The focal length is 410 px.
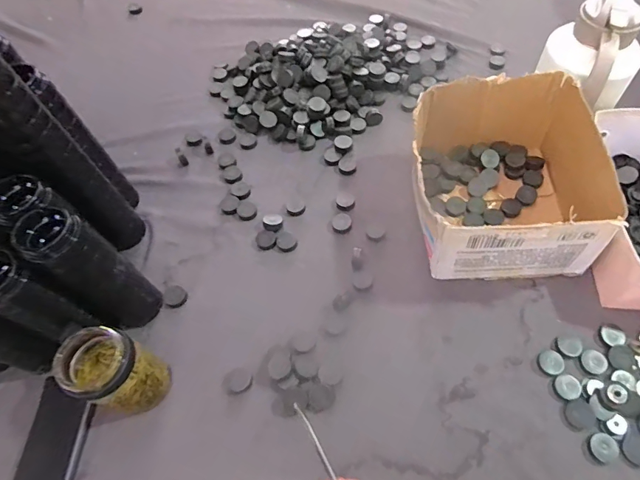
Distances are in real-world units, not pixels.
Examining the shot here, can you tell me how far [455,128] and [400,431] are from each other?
1.629 ft

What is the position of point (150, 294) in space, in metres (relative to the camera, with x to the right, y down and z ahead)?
(-0.242, 0.078, 0.610)

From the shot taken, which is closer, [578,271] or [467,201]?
[578,271]

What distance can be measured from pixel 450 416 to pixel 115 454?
1.430 feet

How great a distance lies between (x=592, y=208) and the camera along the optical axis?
55.3cm

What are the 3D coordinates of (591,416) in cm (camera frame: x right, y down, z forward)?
(34.2, 22.2, 49.1)

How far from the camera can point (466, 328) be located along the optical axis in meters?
0.583

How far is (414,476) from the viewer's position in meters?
0.493

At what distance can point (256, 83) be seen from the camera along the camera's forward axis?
83.2cm

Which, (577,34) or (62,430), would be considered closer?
(62,430)

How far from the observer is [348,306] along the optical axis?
59.3 centimetres

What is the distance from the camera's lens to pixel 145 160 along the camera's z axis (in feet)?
2.603

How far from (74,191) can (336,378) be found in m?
0.465

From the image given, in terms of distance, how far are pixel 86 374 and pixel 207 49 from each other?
2.595ft

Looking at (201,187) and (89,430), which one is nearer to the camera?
(89,430)

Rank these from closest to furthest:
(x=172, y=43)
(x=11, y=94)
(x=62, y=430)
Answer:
(x=11, y=94) < (x=62, y=430) < (x=172, y=43)

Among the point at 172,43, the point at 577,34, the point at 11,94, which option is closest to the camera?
the point at 11,94

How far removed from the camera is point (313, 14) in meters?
1.022

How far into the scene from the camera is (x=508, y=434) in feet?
1.657

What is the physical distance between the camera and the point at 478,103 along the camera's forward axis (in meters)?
0.652

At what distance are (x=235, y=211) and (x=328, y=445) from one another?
0.398m

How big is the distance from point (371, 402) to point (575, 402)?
0.859 ft

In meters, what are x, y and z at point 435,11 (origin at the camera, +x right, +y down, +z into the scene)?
(0.280, -0.548, 0.965)
